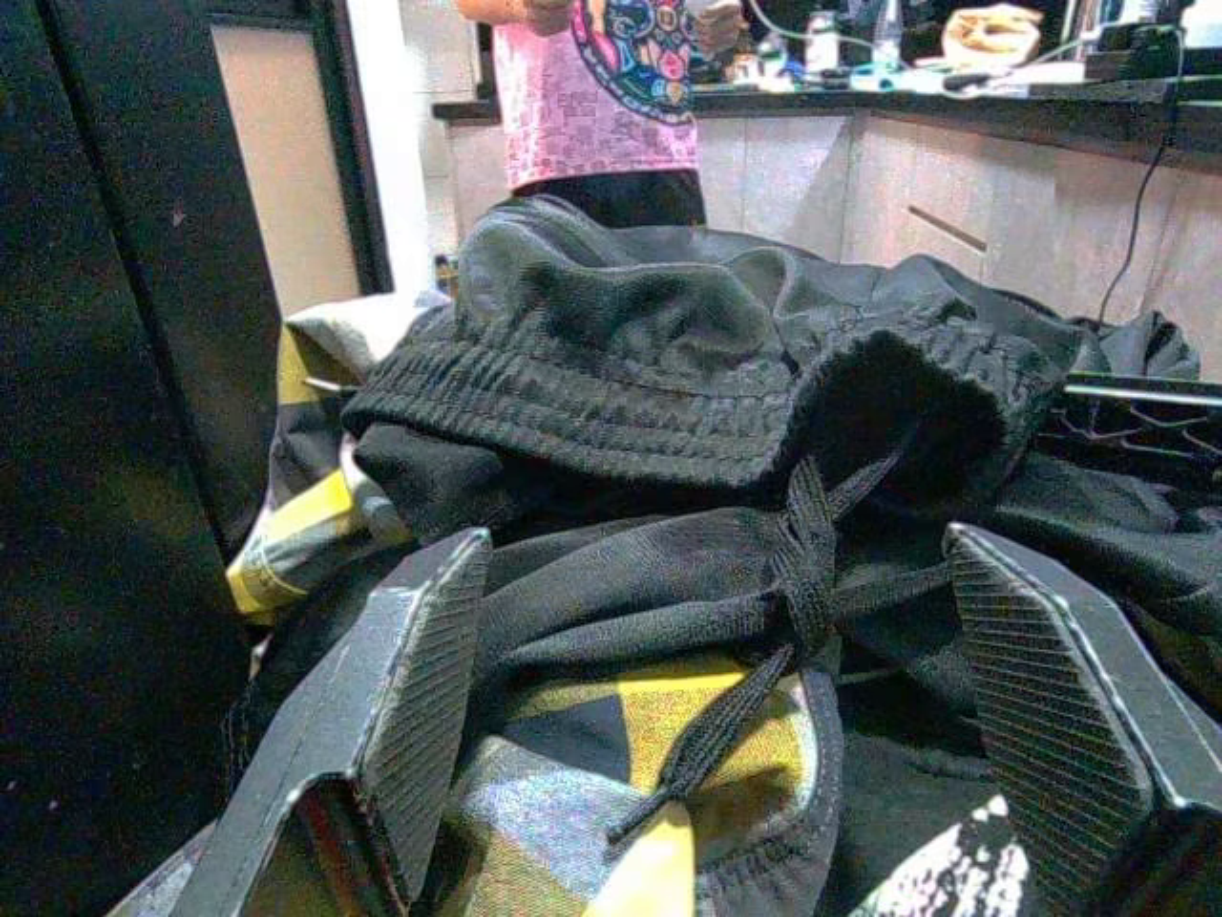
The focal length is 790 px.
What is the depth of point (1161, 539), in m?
0.164
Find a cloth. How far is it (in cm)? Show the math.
Pixel: (596, 96)
Endpoints: (501, 99), (689, 79)
Apparent size = sqrt((689 - 501)^2 + (99 - 79)^2) = 189 px
Actual size: about 27.1 cm
Depth = focal length * actual size / apparent size = 790 * 27.1 / 189 = 113.3 cm
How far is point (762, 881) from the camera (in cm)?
13.5
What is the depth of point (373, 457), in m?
0.190
